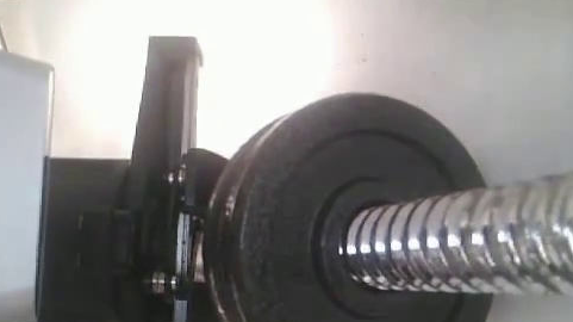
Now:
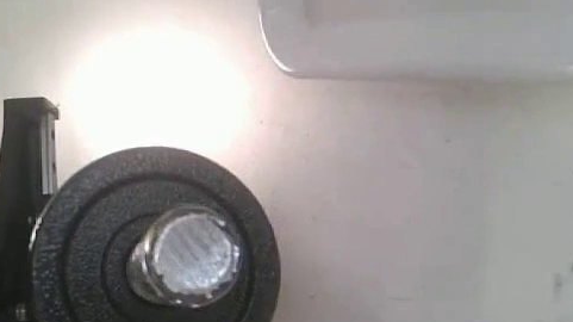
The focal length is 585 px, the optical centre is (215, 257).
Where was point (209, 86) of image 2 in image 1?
[287, 18]
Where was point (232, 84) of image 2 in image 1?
[320, 12]
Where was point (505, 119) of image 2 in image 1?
out of view
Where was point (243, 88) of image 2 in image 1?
[335, 17]
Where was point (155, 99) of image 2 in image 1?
[216, 39]
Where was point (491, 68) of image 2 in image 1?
out of view
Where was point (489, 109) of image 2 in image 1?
out of view
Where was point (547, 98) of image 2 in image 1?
out of view
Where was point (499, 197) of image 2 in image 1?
out of view
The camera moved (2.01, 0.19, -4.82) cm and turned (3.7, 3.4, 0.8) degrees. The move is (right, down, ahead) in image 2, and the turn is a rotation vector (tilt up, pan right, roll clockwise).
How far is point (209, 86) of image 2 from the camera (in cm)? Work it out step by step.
In image 1: (287, 18)
Lens distortion: small
Corrected for the turn = (287, 18) rotated by (-3.7, -3.4, -0.8) degrees = (248, 61)
Disparity in x = 248 - 209 = 39 px
Pixels from centre = 248 - 215 = 33 px
Depth = (focal length * move right - pixels from centre * move ahead) / disparity = (585 * 2.01 - 33 * (-4.82)) / 39 = (1175.85 - (-159.06)) / 39 = 1334.91 / 39 = 34.2 cm
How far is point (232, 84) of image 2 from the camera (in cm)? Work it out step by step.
In image 1: (320, 12)
Lens distortion: small
Corrected for the turn = (320, 12) rotated by (-3.7, -3.4, -0.8) degrees = (279, 56)
Disparity in x = 279 - 232 = 47 px
Pixels from centre = 279 - 215 = 64 px
Depth = (focal length * move right - pixels from centre * move ahead) / disparity = (585 * 2.01 - 64 * (-4.82)) / 47 = (1175.85 - (-308.48)) / 47 = 1484.33 / 47 = 31.6 cm
